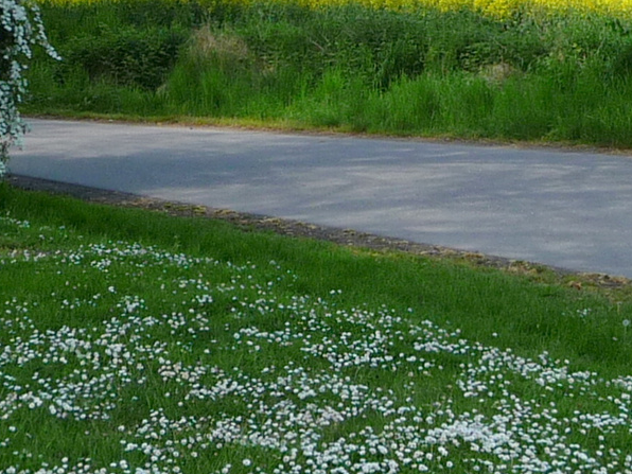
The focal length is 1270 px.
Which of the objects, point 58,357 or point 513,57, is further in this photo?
point 513,57

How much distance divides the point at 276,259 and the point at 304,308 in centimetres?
178

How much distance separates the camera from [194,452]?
4.97 metres

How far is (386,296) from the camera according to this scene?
7.65 meters

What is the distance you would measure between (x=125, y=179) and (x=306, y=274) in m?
5.18

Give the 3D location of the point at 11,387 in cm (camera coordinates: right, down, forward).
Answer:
(-136, 67, 566)

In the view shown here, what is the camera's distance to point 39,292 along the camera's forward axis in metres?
7.18

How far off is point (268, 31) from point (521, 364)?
17.4 meters

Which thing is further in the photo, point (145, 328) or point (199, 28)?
point (199, 28)

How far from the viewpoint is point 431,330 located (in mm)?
6780

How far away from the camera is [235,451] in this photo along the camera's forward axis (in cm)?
498

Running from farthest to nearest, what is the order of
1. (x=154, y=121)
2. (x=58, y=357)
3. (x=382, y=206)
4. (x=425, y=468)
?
(x=154, y=121), (x=382, y=206), (x=58, y=357), (x=425, y=468)

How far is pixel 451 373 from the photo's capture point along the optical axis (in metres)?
6.06

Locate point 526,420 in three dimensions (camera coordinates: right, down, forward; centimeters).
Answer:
(87, 76, 541)

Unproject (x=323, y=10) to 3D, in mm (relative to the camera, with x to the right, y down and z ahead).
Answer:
(155, -4477, 25025)

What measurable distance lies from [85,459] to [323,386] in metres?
1.31

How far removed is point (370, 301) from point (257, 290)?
2.19ft

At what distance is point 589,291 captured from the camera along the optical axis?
8.05 meters

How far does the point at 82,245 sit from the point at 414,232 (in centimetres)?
271

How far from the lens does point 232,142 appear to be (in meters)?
16.2

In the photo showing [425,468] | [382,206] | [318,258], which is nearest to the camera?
[425,468]

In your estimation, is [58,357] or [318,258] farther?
[318,258]

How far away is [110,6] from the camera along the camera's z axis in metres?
27.7
